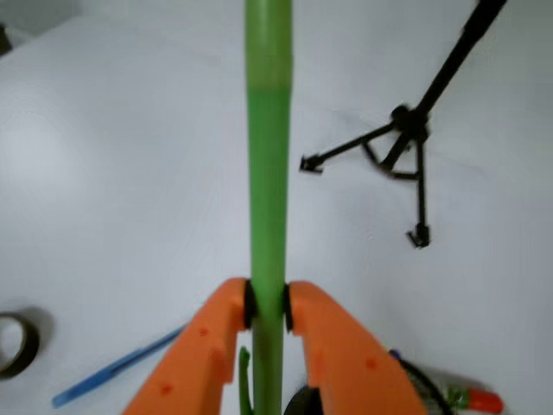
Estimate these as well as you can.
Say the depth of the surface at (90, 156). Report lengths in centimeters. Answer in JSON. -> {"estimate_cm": 37.5}
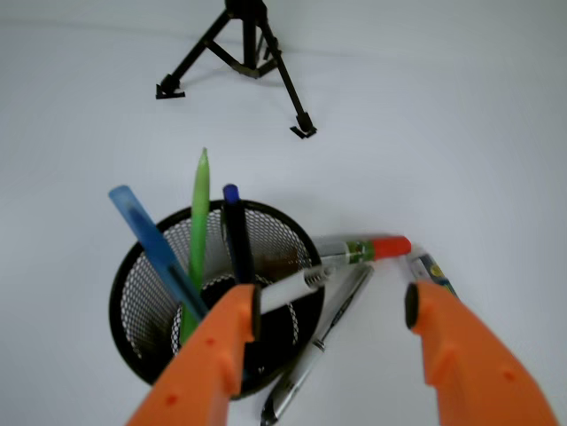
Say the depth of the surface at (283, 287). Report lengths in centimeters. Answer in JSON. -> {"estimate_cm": 13.2}
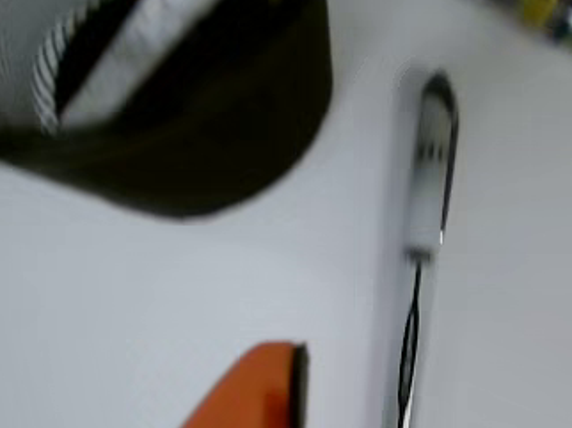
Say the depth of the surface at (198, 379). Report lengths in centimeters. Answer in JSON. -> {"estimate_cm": 18.0}
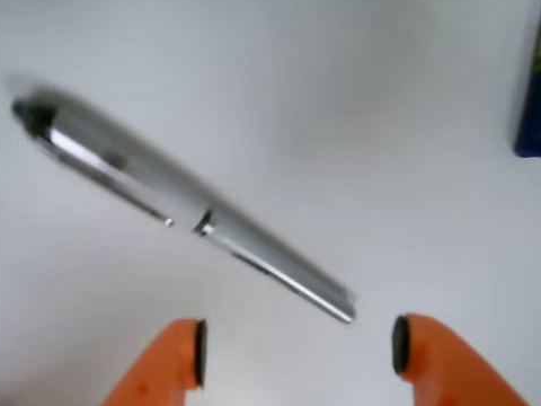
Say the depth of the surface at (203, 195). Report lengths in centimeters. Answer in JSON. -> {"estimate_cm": 13.0}
